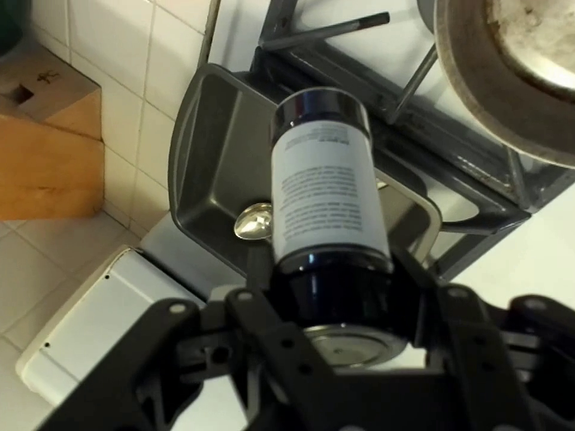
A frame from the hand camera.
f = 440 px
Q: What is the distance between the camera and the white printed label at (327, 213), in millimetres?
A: 145 millimetres.
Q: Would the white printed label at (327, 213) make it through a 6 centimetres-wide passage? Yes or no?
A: Yes.
